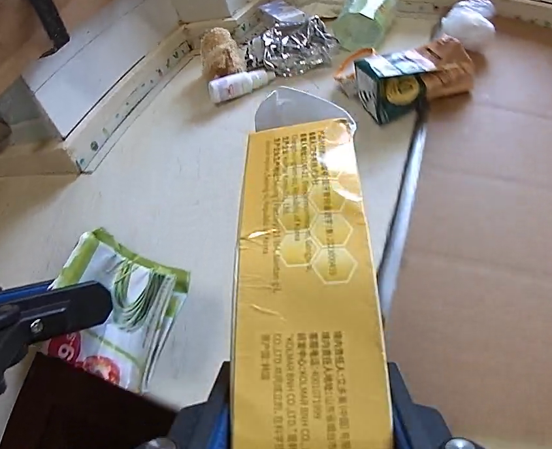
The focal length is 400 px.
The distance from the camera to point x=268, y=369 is 94 mm.
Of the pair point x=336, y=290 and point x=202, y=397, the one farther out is point x=202, y=397.
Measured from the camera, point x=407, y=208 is 269 mm away.
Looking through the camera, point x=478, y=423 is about 166 mm away.
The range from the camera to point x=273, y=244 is 114 mm.
